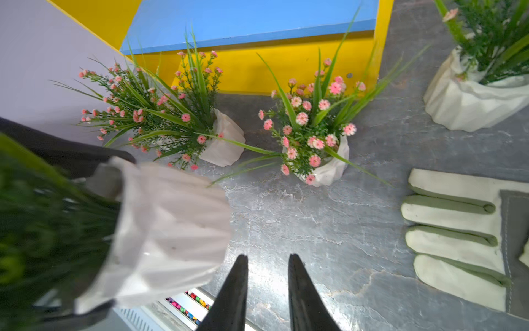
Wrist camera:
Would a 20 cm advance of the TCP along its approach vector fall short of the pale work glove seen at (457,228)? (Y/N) N
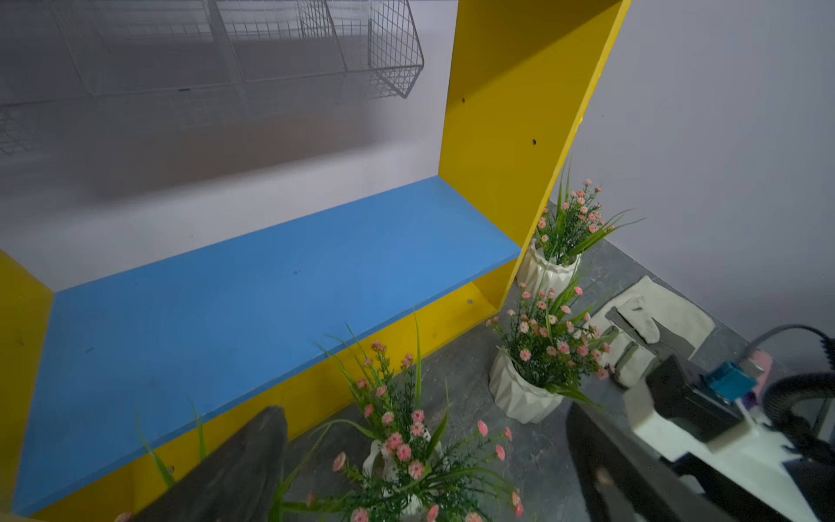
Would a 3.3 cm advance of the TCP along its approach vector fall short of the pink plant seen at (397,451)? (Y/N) Y
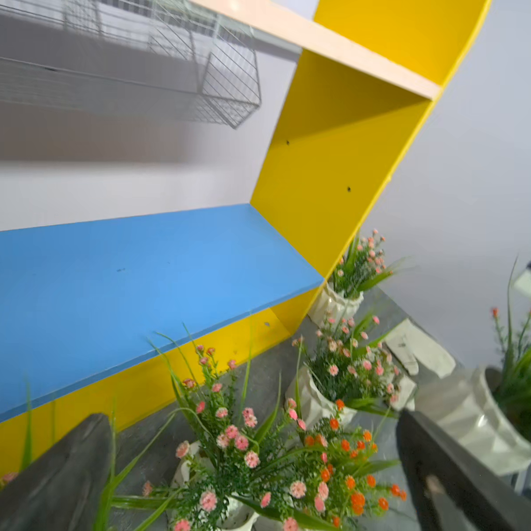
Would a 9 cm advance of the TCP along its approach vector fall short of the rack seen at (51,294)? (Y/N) Y
